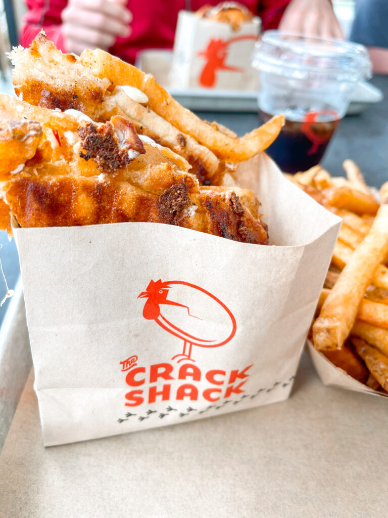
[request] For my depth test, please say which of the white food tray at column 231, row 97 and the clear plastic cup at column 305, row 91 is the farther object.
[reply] The white food tray
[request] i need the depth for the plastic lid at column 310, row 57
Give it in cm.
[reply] 48.8 cm
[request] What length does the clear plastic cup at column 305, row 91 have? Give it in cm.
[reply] 11.3 cm
